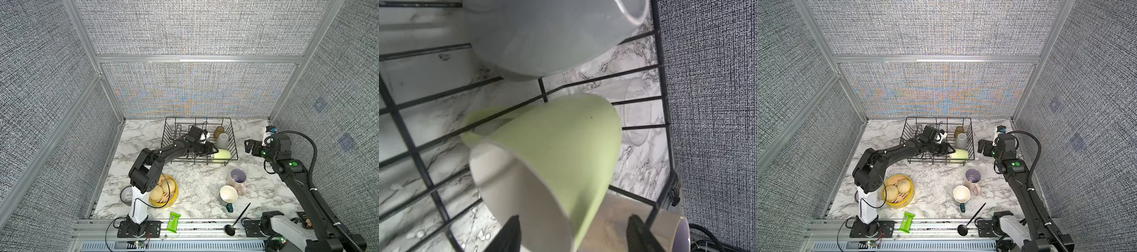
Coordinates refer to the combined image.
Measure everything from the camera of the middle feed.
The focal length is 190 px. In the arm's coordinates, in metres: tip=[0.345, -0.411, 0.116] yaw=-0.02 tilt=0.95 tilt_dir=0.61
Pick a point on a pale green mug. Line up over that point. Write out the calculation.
Pale green mug: pixel (557, 155)
Spot straight below the gripper: (570, 229)
Error right in the picture ≈ 0.000 m
Error up in the picture ≈ 0.032 m
Picture right, in the arm's axes = (cos(yaw), sin(yaw)) = (cos(-0.02), sin(-0.02)) = (1.000, -0.020)
Picture up, in the arm's axes = (-sin(yaw), cos(yaw)) = (0.020, 1.000)
Move = error right × picture right + error up × picture up = 0.000 × (1.000, -0.020) + 0.032 × (0.020, 1.000) = (0.001, 0.032) m
Goal = tip + move = (0.345, -0.411) + (0.001, 0.032) = (0.346, -0.379) m
Length of the move = √(0.001² + 0.032²) = 0.032 m
Lined up to begin with (within 0.02 m)? 0.032 ≥ 0.02, so no
